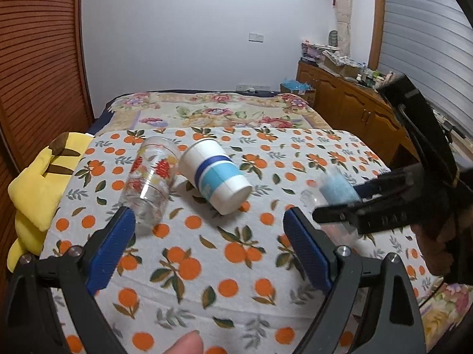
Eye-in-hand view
Which side of the yellow plush toy needs a block so the white paper cup can't slide sideways into it, right or left, from the camera's view? Right
If the aim is to nudge the yellow plush toy so it ends up further from the white paper cup, should the gripper contact the yellow plush toy on its right or left side from the camera's perspective? Right
